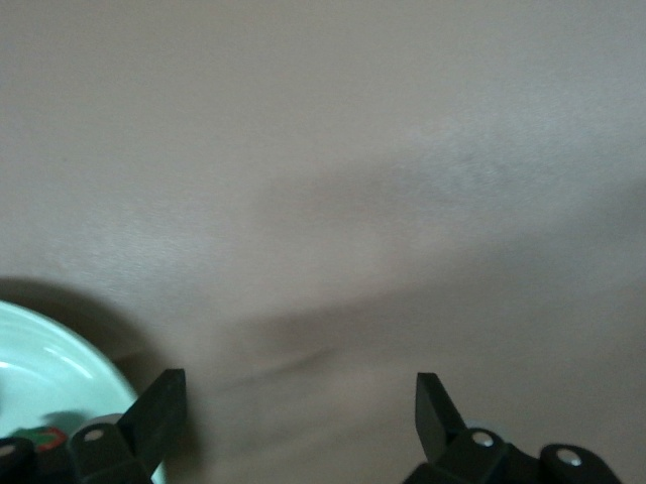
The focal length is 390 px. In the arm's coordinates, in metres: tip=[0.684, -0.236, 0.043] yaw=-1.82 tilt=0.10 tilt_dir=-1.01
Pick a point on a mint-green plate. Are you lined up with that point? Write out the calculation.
Mint-green plate: pixel (59, 382)
Where the gripper would land: (301, 360)
Offset right in the picture ≈ -0.121 m
Offset up in the picture ≈ -0.005 m
Picture right, in the arm's axes = (cos(yaw), sin(yaw)) = (cos(-1.82), sin(-1.82)) = (-0.247, -0.969)
Picture up, in the arm's axes = (-sin(yaw), cos(yaw)) = (0.969, -0.247)
Move = offset right · picture right + offset up · picture up = -0.121 · (-0.247, -0.969) + (-0.005) · (0.969, -0.247) = (0.025, 0.118) m
New position = tip + move = (0.684, -0.236) + (0.025, 0.118) = (0.709, -0.118) m
Distance to move = √(0.025² + 0.118²) = 0.121 m
Lined up (within 0.02 m)? 0.121 ≥ 0.02, so no
